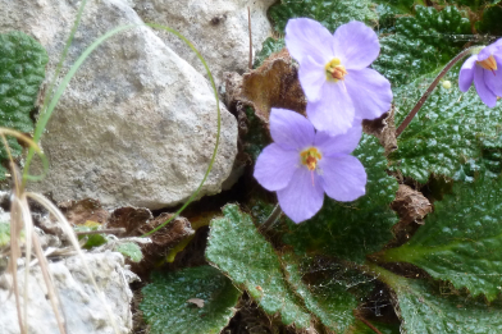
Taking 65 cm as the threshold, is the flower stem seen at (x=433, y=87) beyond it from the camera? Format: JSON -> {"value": false}
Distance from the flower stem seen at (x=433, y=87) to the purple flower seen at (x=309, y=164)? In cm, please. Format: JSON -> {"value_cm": 4.8}
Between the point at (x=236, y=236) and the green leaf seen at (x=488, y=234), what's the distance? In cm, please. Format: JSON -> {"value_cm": 7.7}
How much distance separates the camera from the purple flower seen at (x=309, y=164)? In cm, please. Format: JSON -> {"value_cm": 28.0}
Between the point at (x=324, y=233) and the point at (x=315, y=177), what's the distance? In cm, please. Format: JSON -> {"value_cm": 3.2}
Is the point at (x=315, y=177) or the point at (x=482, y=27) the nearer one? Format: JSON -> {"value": "point at (x=315, y=177)"}
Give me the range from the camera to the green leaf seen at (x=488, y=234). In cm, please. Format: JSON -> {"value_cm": 31.4}
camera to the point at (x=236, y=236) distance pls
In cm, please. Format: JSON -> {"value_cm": 28.2}
